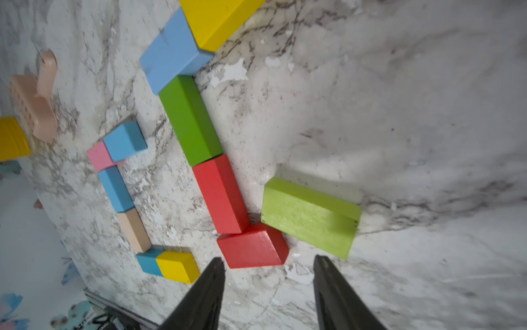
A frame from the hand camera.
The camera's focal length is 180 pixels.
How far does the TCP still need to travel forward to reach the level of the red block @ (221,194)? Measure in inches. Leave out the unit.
2.3
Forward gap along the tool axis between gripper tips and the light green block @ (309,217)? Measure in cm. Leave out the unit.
2.7
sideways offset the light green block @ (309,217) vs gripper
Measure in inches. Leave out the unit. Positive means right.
1.1
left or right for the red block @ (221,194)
left
